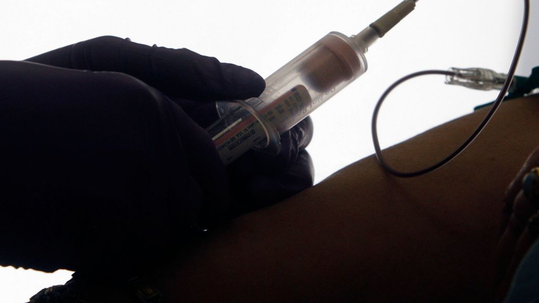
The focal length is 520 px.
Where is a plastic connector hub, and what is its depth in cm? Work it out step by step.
Pixel: (478, 78)
Edges: (446, 76), (513, 82)
Size in the image = sqrt((513 - 446)^2 + (82 - 76)^2) = 67 px
True size ≈ 2.5 cm
Depth = focal length * true size / size in the image = 520 * 2.5 / 67 = 19.4 cm
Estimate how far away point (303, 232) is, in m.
0.157
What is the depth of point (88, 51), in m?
0.177
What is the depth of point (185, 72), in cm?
17.2
